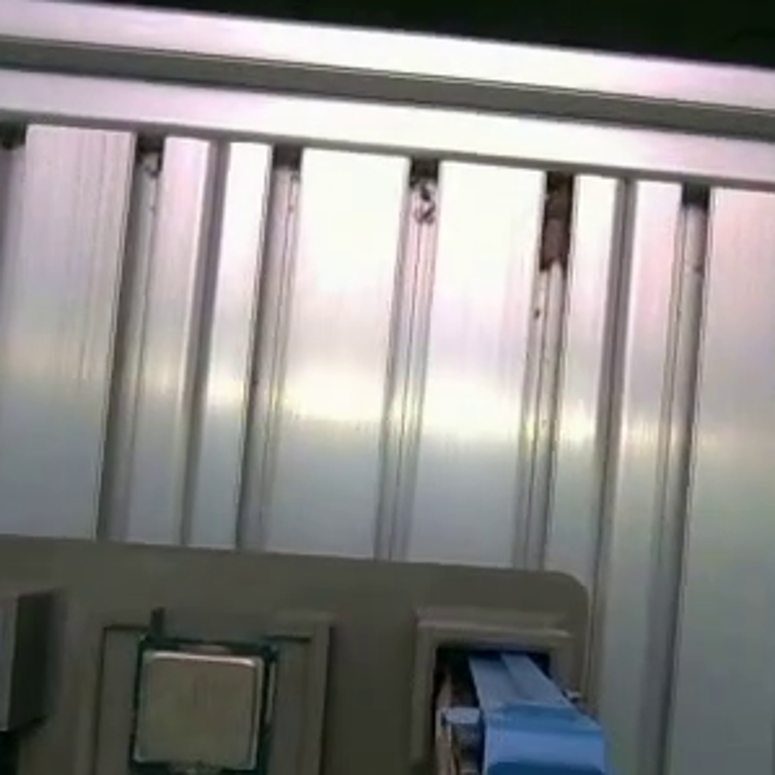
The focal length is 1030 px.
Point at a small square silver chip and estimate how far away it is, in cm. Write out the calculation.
Location: (203, 695)
Edges: (139, 705), (258, 717)
Apparent span = sqrt((258 - 139)^2 + (717 - 705)^2) = 120 px
True span ≈ 3.2 cm
Depth = focal length * true span / apparent span = 1030 * 3.2 / 120 = 27.5 cm
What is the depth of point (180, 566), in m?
0.285
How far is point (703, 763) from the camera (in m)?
0.297
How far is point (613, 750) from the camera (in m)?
0.295
